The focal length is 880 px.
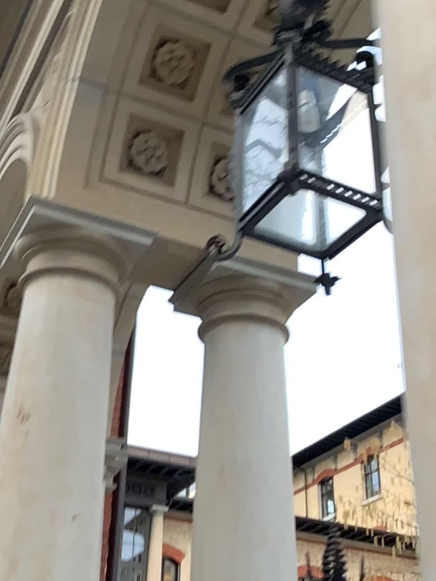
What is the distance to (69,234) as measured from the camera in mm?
3221

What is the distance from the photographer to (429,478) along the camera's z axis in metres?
0.88

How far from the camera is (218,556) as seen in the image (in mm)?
2954

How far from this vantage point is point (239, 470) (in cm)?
308

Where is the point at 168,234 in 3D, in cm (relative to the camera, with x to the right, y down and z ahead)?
(-19, -22, 339)

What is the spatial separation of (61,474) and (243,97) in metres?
1.31

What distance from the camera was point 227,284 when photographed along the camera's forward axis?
344cm

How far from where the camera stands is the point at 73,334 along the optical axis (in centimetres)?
302

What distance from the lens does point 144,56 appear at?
136 inches

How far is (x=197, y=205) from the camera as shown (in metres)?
3.51

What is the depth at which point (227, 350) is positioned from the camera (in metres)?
3.32

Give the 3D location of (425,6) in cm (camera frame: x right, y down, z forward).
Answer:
(27, -37, 115)

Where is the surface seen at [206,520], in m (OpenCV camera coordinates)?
(-0.04, 0.79, 3.05)

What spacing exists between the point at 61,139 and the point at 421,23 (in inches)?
94.5

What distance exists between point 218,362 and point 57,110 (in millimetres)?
1170
